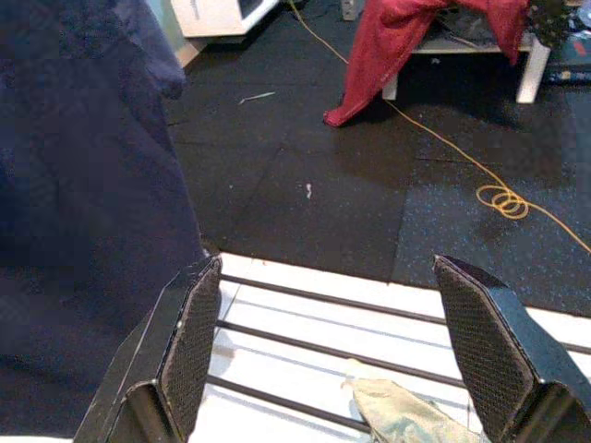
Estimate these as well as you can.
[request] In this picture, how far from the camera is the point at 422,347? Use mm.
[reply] It's about 750 millimeters away.
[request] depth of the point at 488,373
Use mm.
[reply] Roughly 81 millimeters.
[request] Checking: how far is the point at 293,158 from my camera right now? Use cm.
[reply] It's roughly 116.9 centimeters from the lens.
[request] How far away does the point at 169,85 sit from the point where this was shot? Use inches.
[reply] 14.4 inches.
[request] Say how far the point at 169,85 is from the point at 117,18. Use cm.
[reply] Around 7.1 centimeters.
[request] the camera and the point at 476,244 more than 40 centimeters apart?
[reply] Yes.
